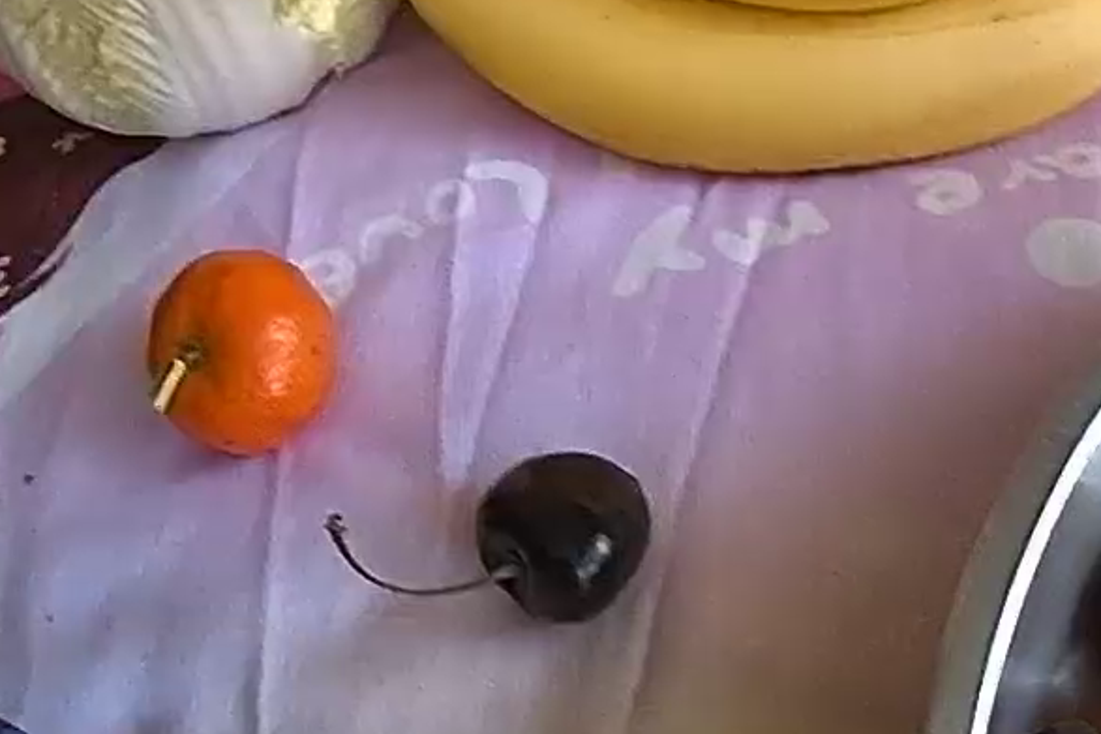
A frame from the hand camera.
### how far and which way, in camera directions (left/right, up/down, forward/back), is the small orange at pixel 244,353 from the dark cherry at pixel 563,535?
2 in to the left, 1 in up, 1 in forward.

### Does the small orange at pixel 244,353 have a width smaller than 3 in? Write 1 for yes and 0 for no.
1

